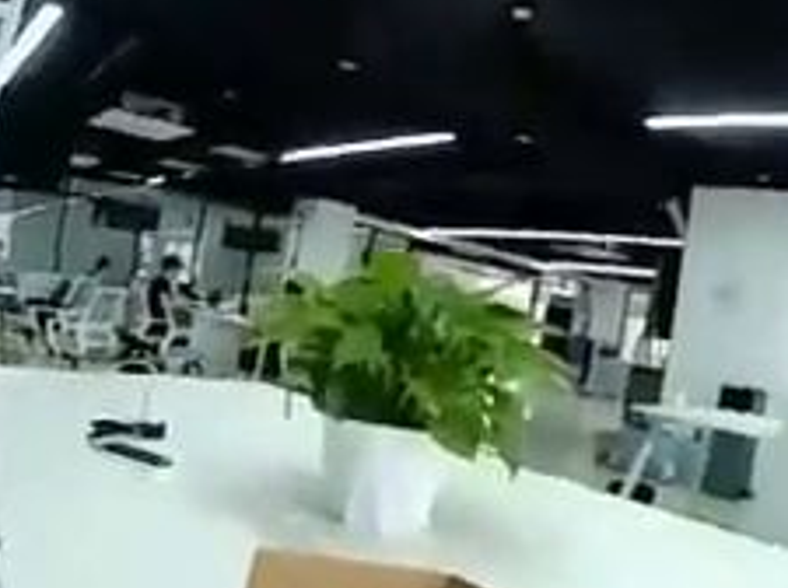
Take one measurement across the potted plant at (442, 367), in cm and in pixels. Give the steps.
Physical span ≈ 25.7 cm
Endpoints: (327, 415), (534, 329)
Span in pixels = √((534 - 327)² + (415 - 329)²) = 224 px
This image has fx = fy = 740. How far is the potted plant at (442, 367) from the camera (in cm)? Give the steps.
Depth = focal length × physical span / span in pixels = 740 × 25.7 / 224 = 84.9 cm
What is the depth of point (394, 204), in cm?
524.2
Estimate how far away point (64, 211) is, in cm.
505.6
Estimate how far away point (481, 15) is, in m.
3.471
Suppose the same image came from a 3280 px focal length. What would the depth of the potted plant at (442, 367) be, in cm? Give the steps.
Depth = focal length × physical span / span in pixels = 3280 × 25.7 / 224 = 376.3 cm
